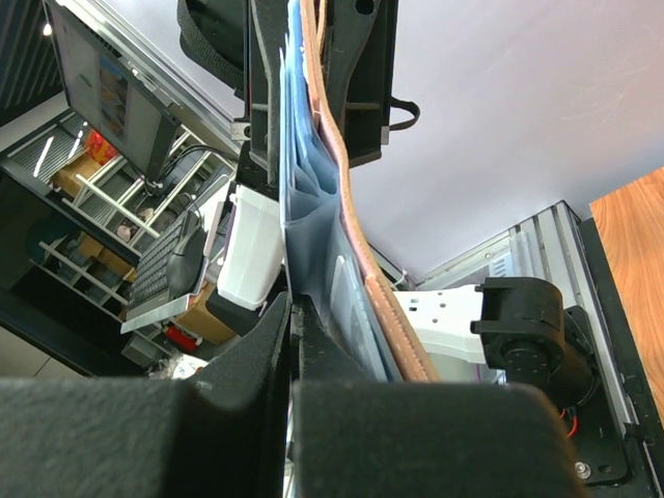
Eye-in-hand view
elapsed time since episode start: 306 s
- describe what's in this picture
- A tilted close-up shows black gripper fingers at a brown-edged item with blue-grey layered pockets, with a robot arm, a keyboard, a monitor and cluttered shelves around it.
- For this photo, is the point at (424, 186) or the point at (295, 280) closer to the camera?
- The point at (295, 280).
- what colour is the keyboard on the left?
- The keyboard is black.
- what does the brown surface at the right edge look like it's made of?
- Wood or wood-effect laminate
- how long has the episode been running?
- It has been running for 306 s.
